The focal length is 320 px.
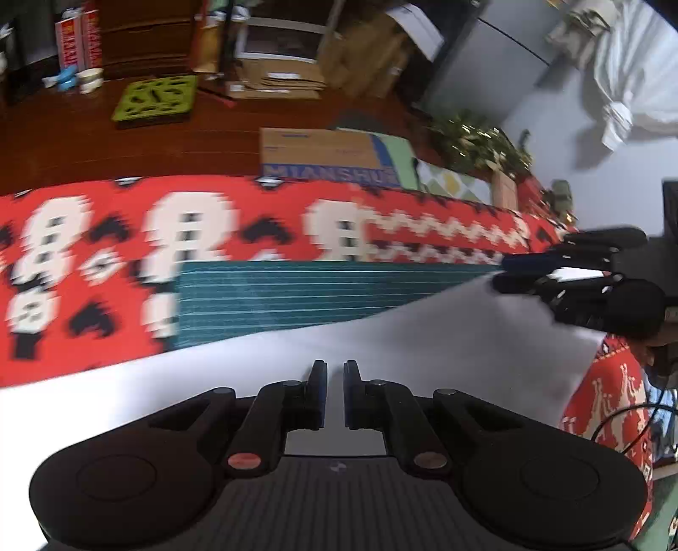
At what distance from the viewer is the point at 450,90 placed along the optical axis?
3.903 ft

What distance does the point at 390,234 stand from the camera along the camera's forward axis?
0.882ft

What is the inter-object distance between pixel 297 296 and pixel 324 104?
4.084 ft

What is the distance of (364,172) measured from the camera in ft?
3.278

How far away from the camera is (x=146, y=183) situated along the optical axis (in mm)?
216

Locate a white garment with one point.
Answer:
(403, 339)

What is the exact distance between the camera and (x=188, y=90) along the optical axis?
897 millimetres

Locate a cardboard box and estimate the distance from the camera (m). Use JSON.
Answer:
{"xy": [322, 153], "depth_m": 0.992}

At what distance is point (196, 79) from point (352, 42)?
69.2 cm

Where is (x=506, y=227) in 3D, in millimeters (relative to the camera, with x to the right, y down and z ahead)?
(200, -81, 334)

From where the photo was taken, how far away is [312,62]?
1.242m

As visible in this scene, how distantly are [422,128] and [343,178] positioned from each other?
0.607 m

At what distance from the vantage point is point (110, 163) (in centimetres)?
75.5

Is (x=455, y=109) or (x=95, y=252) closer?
(x=95, y=252)

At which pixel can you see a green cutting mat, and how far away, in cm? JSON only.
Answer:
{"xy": [318, 293], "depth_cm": 22.0}

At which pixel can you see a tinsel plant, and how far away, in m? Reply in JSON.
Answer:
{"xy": [483, 140], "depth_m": 1.238}

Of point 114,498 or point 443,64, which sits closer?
point 114,498

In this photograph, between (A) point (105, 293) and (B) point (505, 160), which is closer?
(A) point (105, 293)

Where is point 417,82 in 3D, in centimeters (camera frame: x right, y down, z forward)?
(38.0, -102.6, 124.0)

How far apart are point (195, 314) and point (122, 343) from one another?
5.4 cm

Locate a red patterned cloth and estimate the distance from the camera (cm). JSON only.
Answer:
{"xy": [106, 237], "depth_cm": 18.7}

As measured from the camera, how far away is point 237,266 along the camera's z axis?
21.0 centimetres
